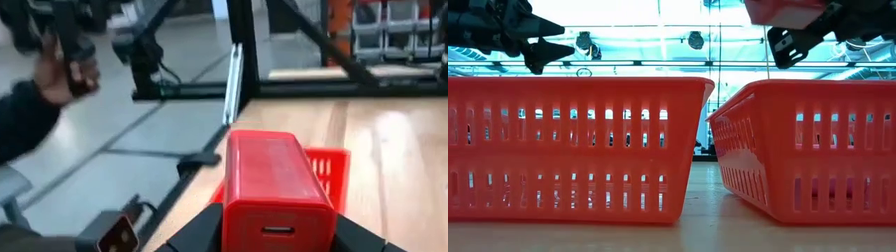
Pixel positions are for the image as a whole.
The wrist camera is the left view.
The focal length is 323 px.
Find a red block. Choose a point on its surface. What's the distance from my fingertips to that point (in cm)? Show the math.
Where the fingertips would meet: at (263, 215), depth ≈ 10.9 cm
Red block: at (272, 239), depth ≈ 8.0 cm
Ahead = object depth − fingertip depth = 8.0 − 10.9 = -2.9 cm
Right of the fingertips ≈ -0.1 cm
Down from the fingertips ≈ 0.1 cm
Straight-line distance = √(ahead² + right² + down²) = √((-2.9)² + (-0.1)² + 0.1²) = 2.9 cm
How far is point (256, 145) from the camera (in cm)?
11.2
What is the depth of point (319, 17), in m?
2.346
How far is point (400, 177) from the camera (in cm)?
36.4
